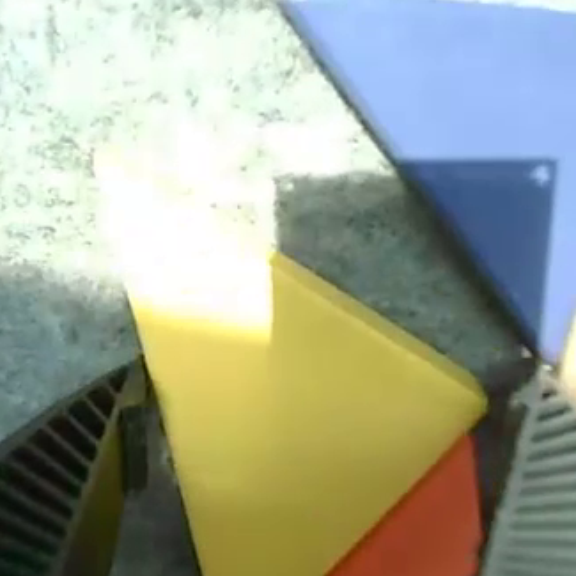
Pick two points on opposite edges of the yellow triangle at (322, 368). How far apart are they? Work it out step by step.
Actual span ≈ 4.0 cm
Endpoints: (164, 411), (419, 342)
Span in the image = √((419 - 164)² + (411 - 342)²) = 264 px
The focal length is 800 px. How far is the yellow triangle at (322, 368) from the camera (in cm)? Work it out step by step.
Distance = focal length · actual span / span in the image = 800 · 4.0 / 264 = 12.1 cm
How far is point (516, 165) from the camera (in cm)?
10.5
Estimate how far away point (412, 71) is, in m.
0.103
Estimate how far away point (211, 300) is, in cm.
11.8
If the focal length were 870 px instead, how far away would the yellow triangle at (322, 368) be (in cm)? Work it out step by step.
Distance = focal length · actual span / span in the image = 870 · 4.0 / 264 = 13.2 cm
